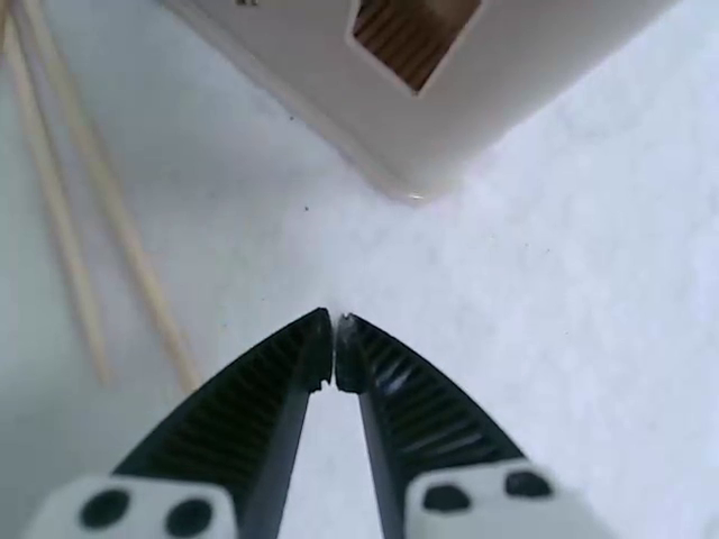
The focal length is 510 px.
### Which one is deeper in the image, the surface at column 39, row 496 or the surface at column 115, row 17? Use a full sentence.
Given the surface at column 115, row 17 and the surface at column 39, row 496, the farther one from the lens is the surface at column 115, row 17.

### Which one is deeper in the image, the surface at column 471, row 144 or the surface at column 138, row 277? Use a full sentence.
Given the surface at column 138, row 277 and the surface at column 471, row 144, the farther one from the lens is the surface at column 138, row 277.

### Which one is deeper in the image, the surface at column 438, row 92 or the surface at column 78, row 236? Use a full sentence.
Given the surface at column 78, row 236 and the surface at column 438, row 92, the farther one from the lens is the surface at column 78, row 236.

